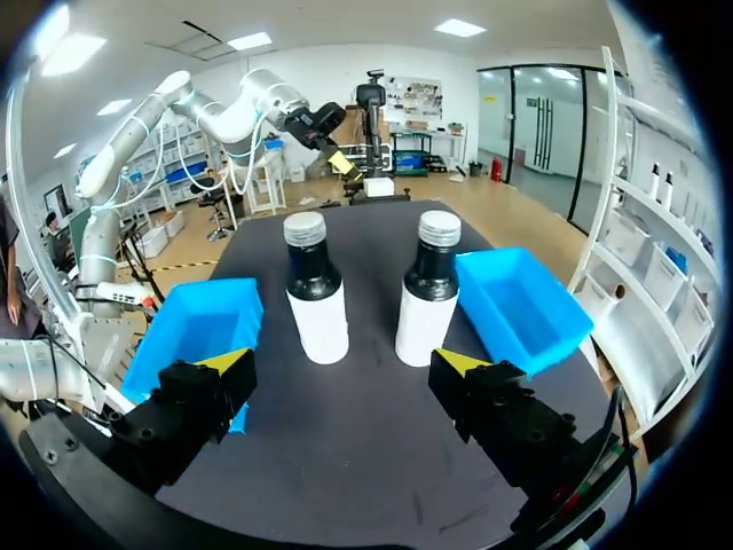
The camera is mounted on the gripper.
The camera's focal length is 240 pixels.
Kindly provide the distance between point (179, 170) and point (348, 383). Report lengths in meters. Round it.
4.8 m

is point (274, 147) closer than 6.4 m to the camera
Yes

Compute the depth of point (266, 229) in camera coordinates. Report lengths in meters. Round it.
0.7 m

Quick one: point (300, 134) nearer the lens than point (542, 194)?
Yes

